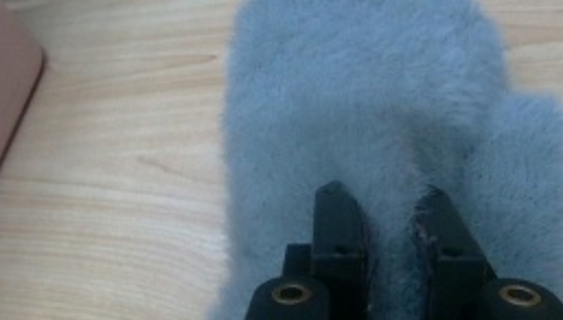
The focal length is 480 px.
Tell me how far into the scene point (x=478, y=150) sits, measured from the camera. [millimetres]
102 mm
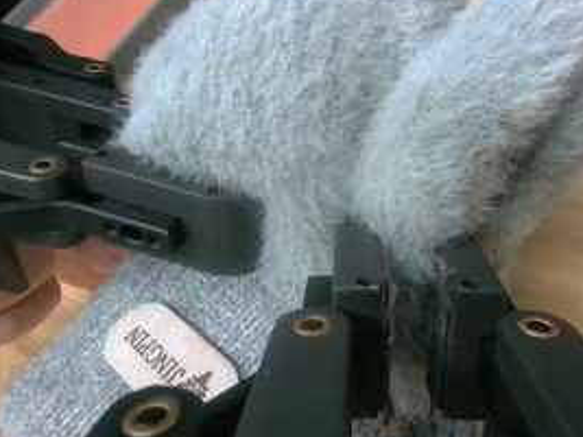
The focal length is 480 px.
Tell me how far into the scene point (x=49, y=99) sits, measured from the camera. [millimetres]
135 mm
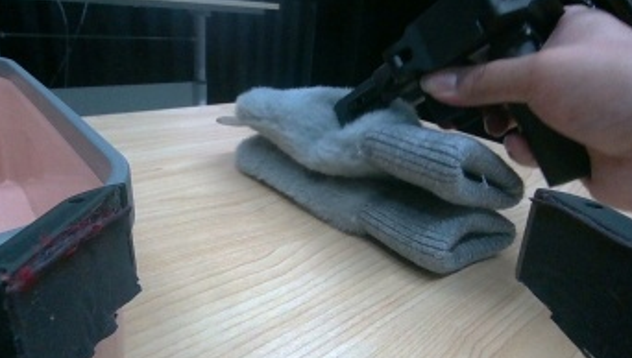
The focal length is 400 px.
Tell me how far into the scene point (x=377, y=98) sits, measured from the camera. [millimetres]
264 mm
